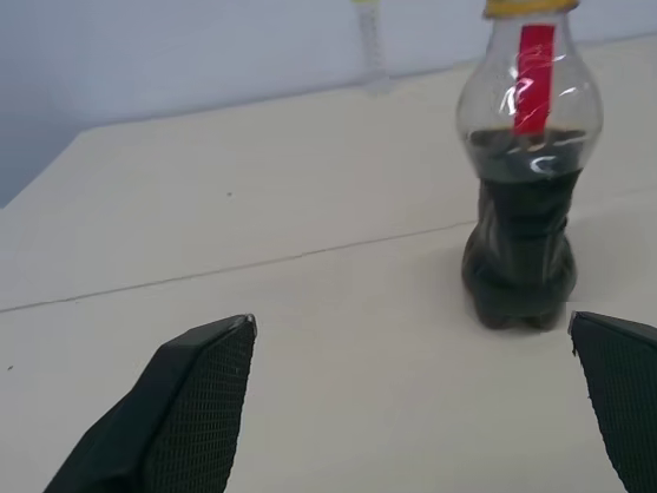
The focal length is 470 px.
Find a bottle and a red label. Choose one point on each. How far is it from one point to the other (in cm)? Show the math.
Bottle: pixel (531, 109), depth ≈ 17.4 cm
Red label: pixel (536, 46), depth ≈ 16.9 cm
Gap across the image ≈ 2.1 cm
Depth gap = 17.4 - 16.9 = 0.5 cm
Distance = sqrt(gap across the image^2 + depth gap^2) = sqrt(2.1^2 + 0.5^2) = 2.2 cm
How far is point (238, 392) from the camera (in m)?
0.09
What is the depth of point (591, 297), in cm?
24.1
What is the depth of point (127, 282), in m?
0.30
